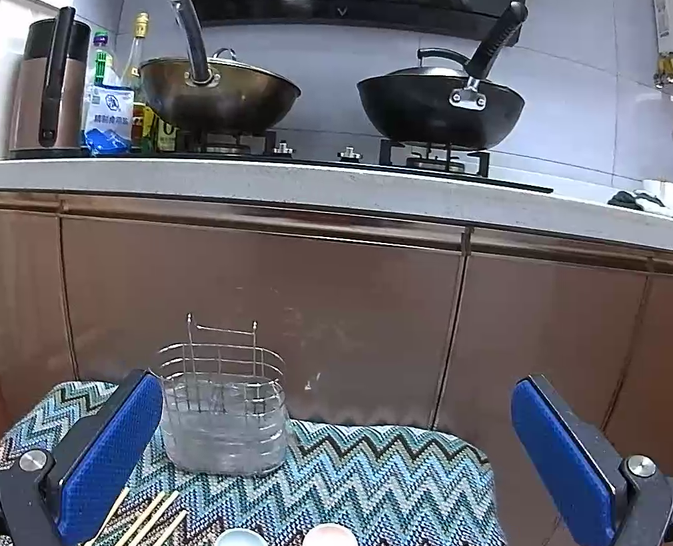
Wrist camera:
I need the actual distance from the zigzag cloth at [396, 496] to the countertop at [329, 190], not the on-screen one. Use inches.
13.8 in
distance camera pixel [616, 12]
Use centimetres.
81.5 cm
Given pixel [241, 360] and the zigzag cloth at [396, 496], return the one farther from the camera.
Pixel [241, 360]
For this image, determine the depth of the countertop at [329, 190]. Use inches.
18.0 in
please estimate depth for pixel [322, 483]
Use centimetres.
41.8 cm
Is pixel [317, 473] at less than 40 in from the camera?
Yes
